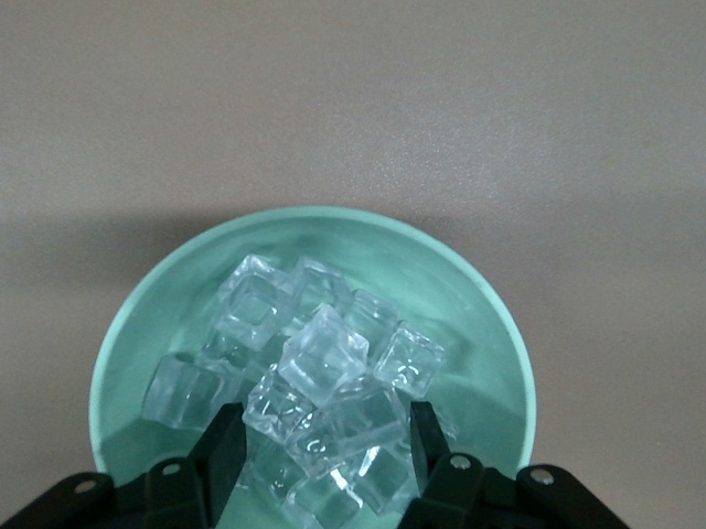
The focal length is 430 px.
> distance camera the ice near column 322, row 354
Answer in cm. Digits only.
15.4
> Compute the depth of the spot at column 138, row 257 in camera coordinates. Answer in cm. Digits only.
16.8
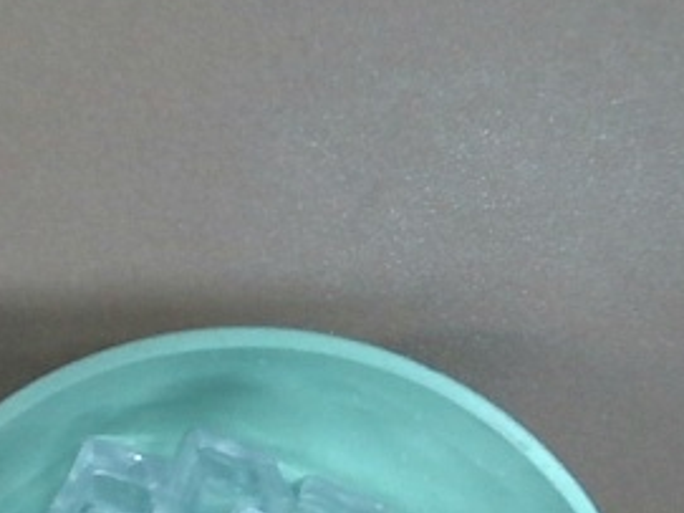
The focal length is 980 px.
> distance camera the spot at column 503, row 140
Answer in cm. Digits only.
20.1
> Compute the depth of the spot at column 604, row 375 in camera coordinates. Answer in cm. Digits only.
20.1
